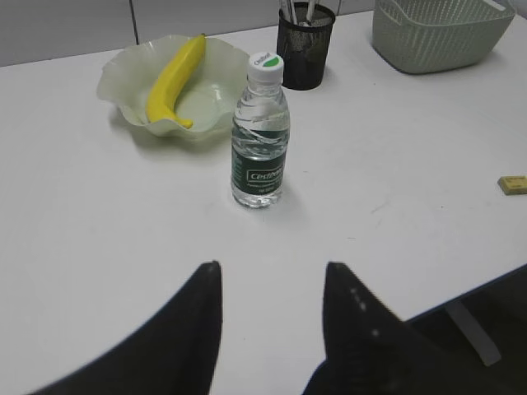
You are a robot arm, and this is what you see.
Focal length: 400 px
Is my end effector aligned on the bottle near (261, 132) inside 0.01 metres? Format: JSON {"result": false}
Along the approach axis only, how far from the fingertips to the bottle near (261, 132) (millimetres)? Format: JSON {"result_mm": 267}
